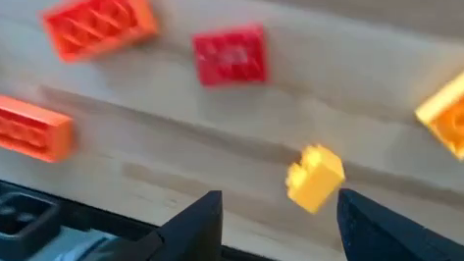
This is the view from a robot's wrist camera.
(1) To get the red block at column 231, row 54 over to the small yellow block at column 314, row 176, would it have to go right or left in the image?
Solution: right
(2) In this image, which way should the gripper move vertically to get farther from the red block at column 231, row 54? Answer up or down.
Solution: down
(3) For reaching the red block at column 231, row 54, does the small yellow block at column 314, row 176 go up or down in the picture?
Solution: up
